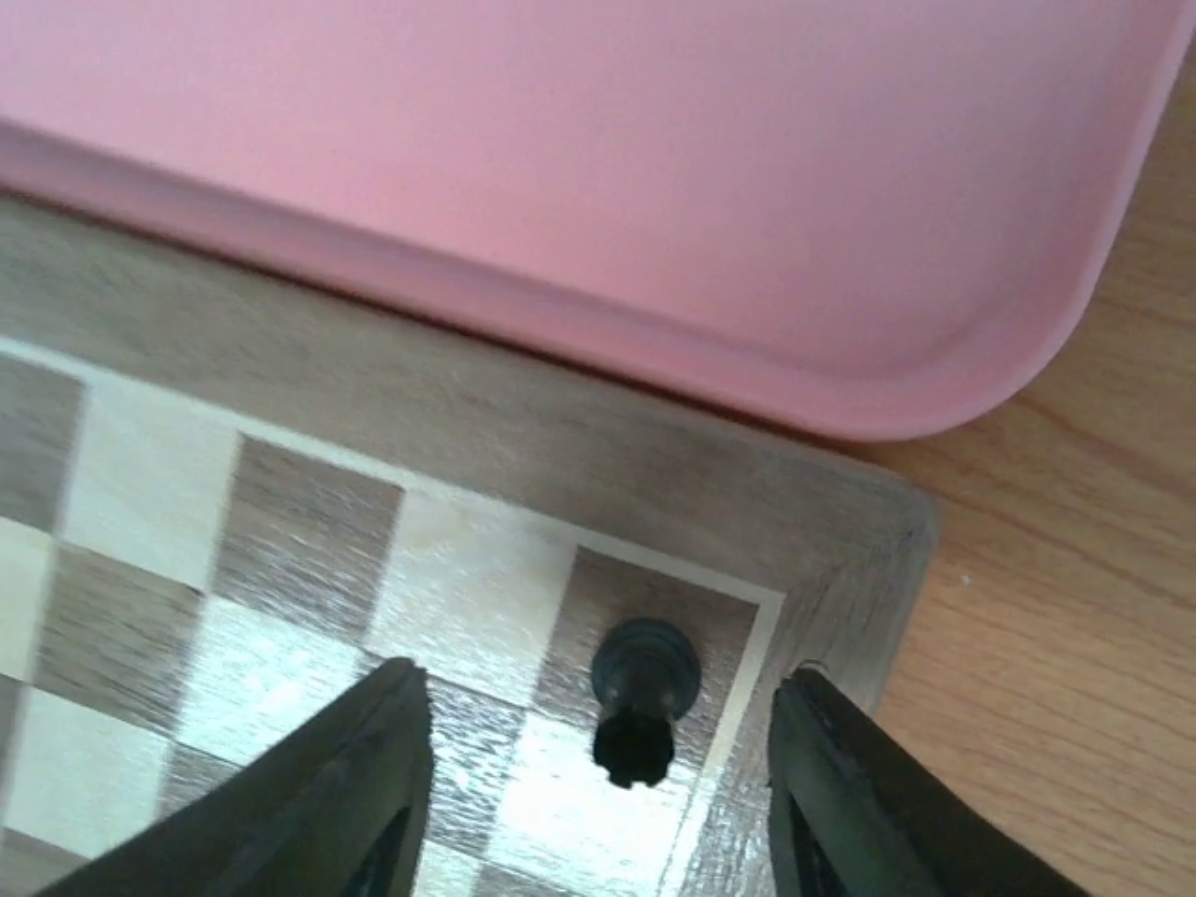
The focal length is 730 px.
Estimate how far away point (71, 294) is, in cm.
12.7
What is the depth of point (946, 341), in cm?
12.8
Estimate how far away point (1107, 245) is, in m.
0.113
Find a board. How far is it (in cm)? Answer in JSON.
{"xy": [469, 423], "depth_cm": 12.0}
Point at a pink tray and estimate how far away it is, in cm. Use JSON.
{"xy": [654, 187], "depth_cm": 13.3}
